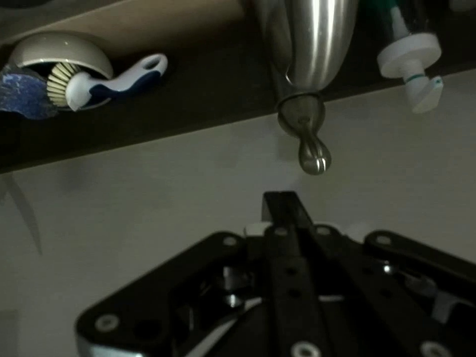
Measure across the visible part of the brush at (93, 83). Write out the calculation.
True span: about 13.9 cm
Edge pixels: (46, 88), (159, 78)
Span in the image = sqrt((159 - 46)^2 + (88 - 78)^2) = 113 px
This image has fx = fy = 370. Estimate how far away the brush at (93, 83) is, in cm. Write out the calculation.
Depth = focal length * true span / span in the image = 370 * 13.9 / 113 = 45.5 cm
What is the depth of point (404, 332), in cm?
7.4
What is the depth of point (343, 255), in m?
0.106
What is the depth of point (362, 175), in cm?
47.8
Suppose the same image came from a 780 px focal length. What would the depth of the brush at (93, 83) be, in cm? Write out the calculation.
Depth = focal length * true span / span in the image = 780 * 13.9 / 113 = 95.9 cm
